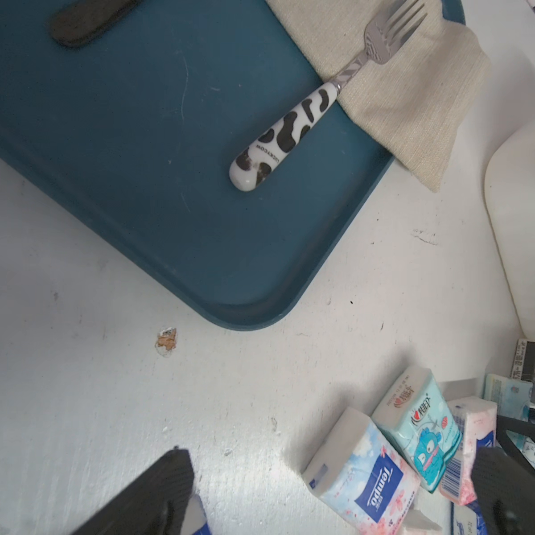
**Question:** Could you work out how far sideways the hand must move to line up with the blue tray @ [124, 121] (centimeters)? A rough figure will do.
**Answer:** 8 cm left

**Question:** For alignment with the beige cloth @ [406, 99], what lateral step should the arm take (centimeters)? A rough figure will do.
**Answer:** 7 cm right

**Question:** what's the in-plane offset to the cow-patterned fork from the tool tip's line
Use centimeters. A rough figure will do.
**Answer:** 6 cm right, 14 cm up

**Question:** How far above or below the gripper's pointing line does the blue tray sit in the in-hand camera (centimeters)? A rough figure will do.
**Answer:** 9 cm up

